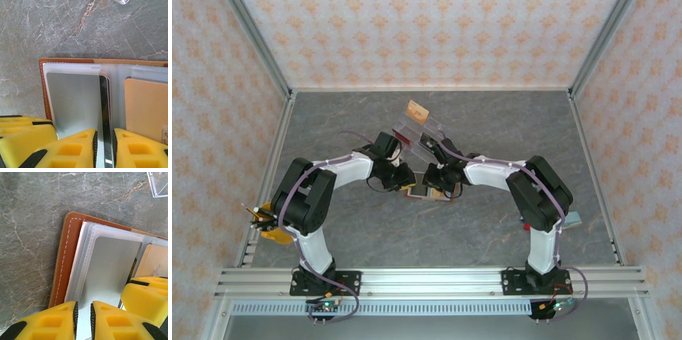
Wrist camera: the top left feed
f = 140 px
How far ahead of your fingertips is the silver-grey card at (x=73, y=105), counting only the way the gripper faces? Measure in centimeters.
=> 1.5 cm.
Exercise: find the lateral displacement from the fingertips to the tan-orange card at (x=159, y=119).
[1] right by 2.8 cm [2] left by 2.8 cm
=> 1
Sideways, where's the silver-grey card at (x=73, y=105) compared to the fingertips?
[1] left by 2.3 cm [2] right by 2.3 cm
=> 1
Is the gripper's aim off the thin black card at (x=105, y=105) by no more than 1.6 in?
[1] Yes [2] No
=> 1
